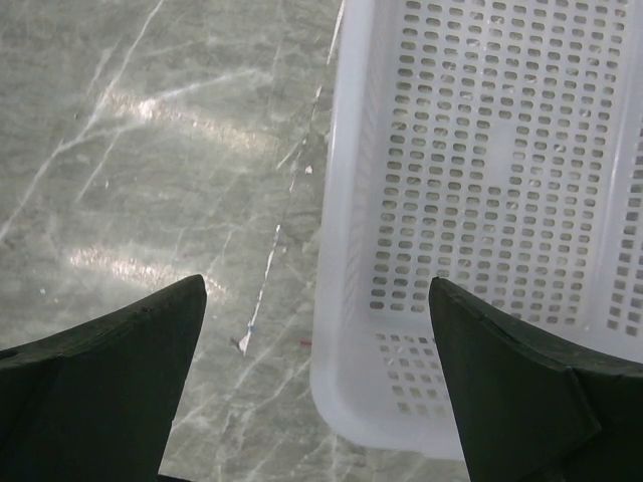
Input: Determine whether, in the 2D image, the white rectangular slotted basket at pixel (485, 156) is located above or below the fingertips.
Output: Above
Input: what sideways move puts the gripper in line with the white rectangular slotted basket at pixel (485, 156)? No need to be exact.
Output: 5 inches right
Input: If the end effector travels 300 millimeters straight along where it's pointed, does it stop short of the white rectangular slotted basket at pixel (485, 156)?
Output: No
